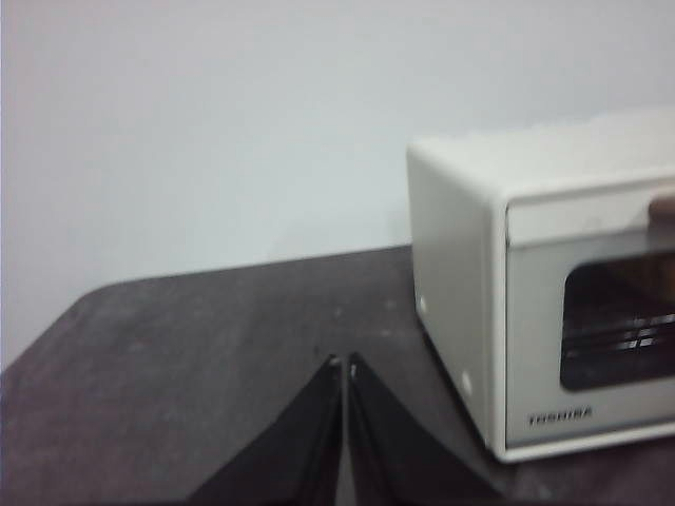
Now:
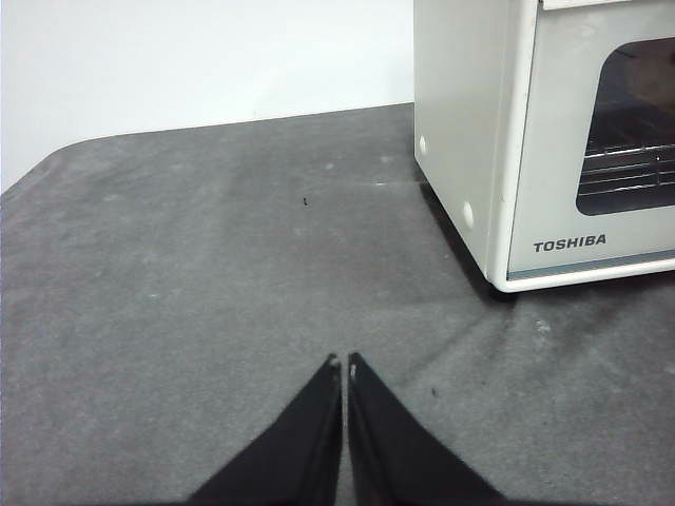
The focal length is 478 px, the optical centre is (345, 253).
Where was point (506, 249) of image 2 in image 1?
[503, 423]
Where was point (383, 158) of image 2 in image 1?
[387, 303]
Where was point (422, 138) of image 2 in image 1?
[422, 298]
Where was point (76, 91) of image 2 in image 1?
[109, 241]
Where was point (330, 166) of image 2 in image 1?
[339, 311]
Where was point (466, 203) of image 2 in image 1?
[464, 372]
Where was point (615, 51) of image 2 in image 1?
[575, 266]
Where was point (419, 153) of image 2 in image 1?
[420, 310]
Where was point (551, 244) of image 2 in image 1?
[542, 417]
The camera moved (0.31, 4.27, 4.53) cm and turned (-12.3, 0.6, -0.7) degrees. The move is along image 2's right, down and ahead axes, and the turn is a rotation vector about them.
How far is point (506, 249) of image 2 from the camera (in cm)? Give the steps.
In image 1: (503, 423)
Lens distortion: small
With the camera's turn undone = (503, 423) rotated by (12.3, -0.6, 0.7) degrees = (488, 315)
Shift in y = 315 - 249 = 66 px
Pixels from centre = 315 - 253 = 62 px
Depth = (focal length · move down - pixels from centre · move ahead) / shift = (478 · 4.27 - 62 · 4.53) / 66 = (2041.06 - 280.86) / 66 = 1760.2 / 66 = 26.7 cm
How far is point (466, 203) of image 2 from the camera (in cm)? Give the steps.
In image 1: (464, 372)
Lens distortion: small
With the camera's turn undone = (464, 372) rotated by (12.3, -0.6, 0.7) degrees = (454, 268)
Shift in y = 268 - 203 = 65 px
Pixels from centre = 268 - 253 = 15 px
Depth = (focal length · move down - pixels from centre · move ahead) / shift = (478 · 4.27 - 15 · 4.53) / 65 = (2041.06 - 67.95) / 65 = 1973.11 / 65 = 30.4 cm
